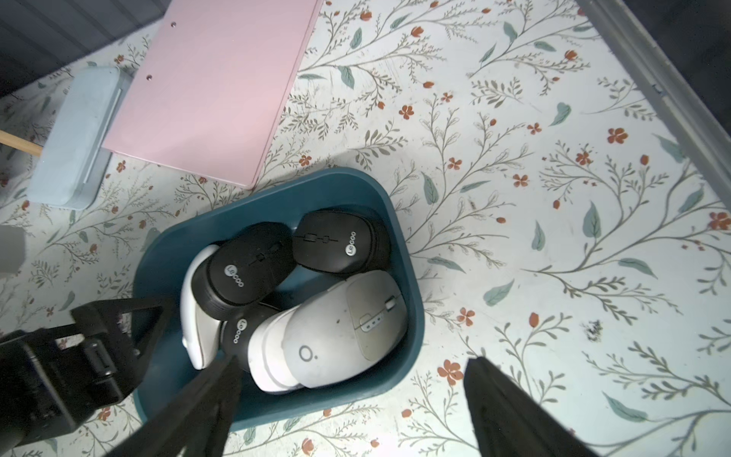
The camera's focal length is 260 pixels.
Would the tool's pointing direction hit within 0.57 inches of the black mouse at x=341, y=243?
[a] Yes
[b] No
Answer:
b
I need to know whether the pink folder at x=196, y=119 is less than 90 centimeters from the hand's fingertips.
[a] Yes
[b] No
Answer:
a
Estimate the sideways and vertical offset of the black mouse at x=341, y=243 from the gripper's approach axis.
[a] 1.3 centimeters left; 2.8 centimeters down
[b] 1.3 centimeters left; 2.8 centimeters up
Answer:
a
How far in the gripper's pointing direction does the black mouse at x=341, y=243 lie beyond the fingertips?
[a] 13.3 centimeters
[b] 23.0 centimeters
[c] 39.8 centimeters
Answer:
a
